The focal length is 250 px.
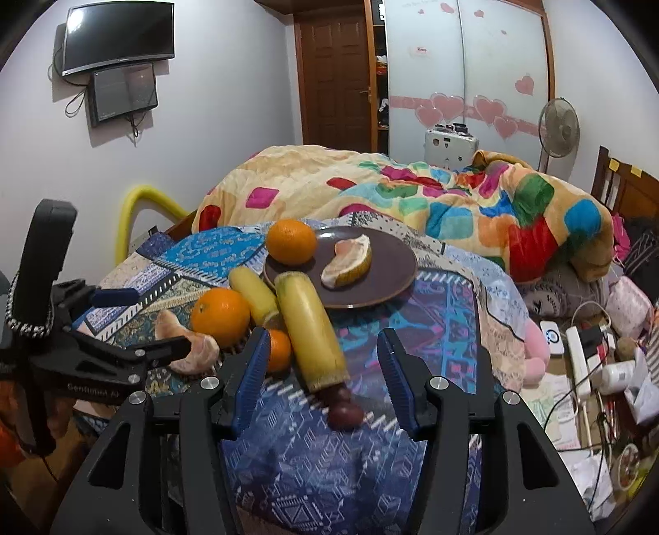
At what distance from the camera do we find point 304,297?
0.220 metres

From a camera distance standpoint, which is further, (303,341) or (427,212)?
(427,212)

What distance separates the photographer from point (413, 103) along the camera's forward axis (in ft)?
5.230

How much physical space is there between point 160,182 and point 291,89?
6.501ft

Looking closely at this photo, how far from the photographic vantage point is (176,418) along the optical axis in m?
0.061

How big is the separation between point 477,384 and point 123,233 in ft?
4.794

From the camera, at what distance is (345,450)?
0.151 m

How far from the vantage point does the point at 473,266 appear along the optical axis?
471mm

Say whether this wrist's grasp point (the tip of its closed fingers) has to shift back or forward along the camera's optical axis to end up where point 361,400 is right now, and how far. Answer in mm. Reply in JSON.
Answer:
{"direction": "forward", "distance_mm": 57}

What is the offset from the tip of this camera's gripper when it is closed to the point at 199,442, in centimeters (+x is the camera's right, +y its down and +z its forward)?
(-3.3, 0.7, -8.0)

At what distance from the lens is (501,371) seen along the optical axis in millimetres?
329

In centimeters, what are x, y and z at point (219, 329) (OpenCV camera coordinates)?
(-9.2, 5.0, 21.2)

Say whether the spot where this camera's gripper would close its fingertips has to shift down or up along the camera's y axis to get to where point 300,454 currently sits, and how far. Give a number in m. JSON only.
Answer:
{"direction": "down", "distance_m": 0.094}

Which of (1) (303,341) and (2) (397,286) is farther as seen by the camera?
(2) (397,286)

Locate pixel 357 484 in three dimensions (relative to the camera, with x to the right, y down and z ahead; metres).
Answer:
(0.024, 0.144, 0.127)

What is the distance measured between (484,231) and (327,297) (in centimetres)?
43.5

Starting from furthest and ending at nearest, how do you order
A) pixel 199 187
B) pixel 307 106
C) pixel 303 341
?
pixel 307 106 > pixel 199 187 > pixel 303 341

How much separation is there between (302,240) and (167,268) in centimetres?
24.8

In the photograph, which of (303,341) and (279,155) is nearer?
(303,341)

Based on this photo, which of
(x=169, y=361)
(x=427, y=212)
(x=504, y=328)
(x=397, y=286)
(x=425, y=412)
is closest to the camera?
(x=425, y=412)

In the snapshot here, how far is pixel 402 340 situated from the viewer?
0.770ft

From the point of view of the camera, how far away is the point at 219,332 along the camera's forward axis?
0.213 metres

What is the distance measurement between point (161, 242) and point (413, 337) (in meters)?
0.715

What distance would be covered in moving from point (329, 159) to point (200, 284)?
79.2 cm

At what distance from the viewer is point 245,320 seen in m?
0.231

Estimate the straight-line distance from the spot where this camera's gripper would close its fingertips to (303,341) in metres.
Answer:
0.073

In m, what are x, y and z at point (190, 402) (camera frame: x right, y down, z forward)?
(-0.040, 0.040, 0.063)
